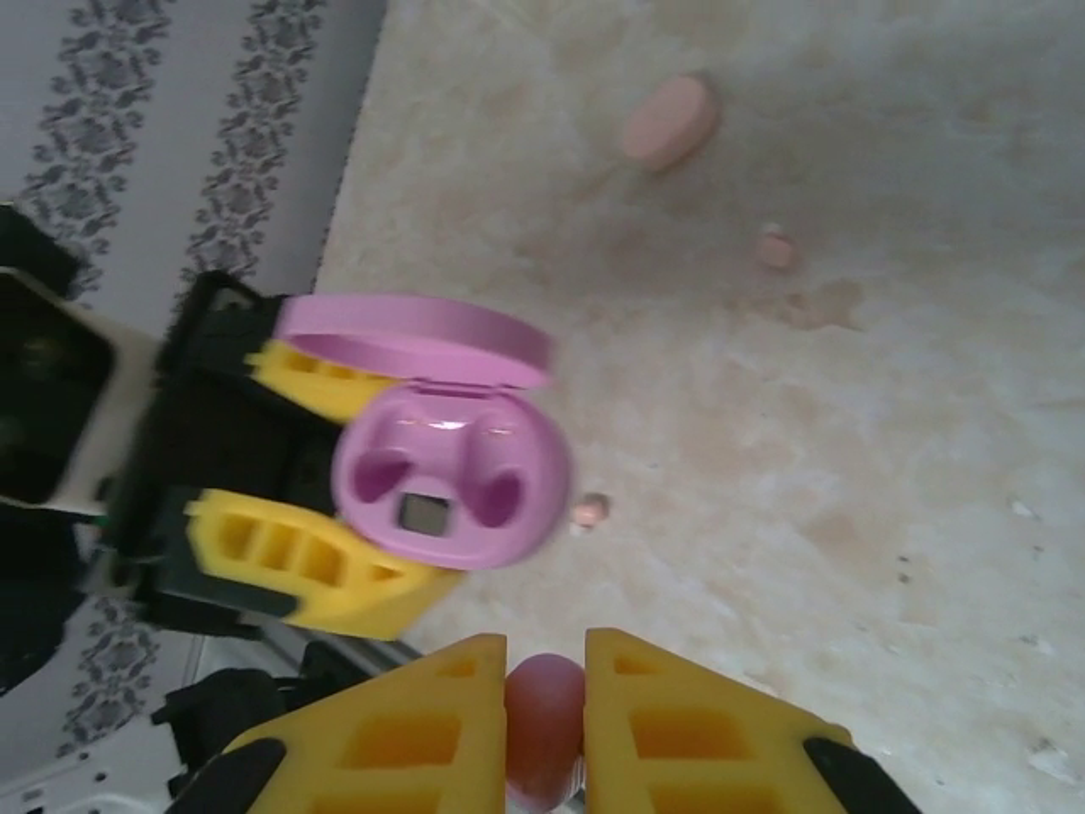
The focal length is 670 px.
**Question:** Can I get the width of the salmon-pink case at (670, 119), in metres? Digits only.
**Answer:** 0.061

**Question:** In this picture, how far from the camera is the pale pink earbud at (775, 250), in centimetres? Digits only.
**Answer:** 35.5

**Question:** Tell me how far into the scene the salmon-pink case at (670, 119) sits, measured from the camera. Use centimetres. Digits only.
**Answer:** 39.9

